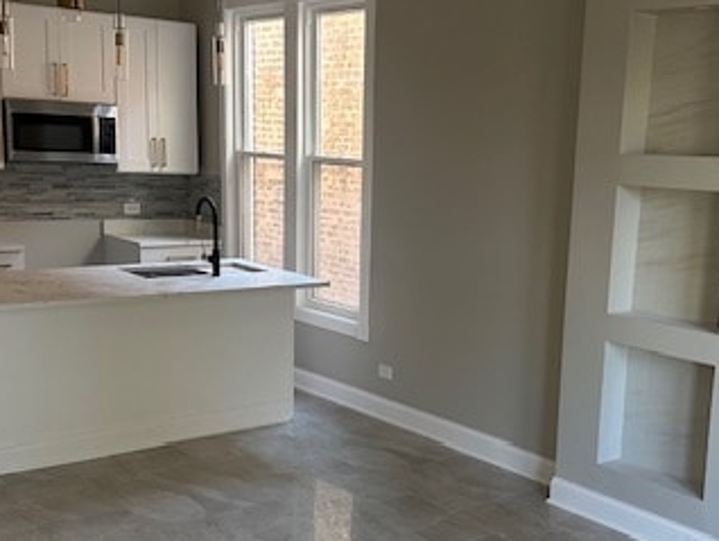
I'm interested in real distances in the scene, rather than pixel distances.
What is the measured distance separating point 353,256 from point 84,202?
84.9 inches

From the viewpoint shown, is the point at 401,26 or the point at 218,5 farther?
the point at 218,5

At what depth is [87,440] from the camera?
5.01 metres

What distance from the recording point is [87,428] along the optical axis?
5.00m

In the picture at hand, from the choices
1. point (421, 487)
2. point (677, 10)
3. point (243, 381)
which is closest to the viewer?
point (677, 10)

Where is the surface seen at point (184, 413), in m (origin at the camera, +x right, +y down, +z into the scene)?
(-0.92, 0.76, 5.31)

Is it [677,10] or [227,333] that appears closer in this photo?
[677,10]

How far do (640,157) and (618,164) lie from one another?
0.12m

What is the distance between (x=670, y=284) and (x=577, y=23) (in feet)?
4.07

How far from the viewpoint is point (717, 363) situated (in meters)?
3.70

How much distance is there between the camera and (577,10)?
444 cm

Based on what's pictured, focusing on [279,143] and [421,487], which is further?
[279,143]

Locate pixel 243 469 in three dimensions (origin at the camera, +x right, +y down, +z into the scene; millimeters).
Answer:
(-568, 977, 4862)

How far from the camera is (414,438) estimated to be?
5.39 metres

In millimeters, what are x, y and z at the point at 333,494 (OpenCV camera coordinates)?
(-119, 1031, 4525)

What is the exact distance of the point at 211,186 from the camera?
731 centimetres

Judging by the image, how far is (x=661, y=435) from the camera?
13.7ft

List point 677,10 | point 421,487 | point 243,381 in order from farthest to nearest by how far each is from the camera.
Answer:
1. point 243,381
2. point 421,487
3. point 677,10

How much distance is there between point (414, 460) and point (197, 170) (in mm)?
3215

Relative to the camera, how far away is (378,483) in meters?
4.67

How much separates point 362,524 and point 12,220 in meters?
3.76

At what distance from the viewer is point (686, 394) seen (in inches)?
161

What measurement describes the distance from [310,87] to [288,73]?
18 centimetres
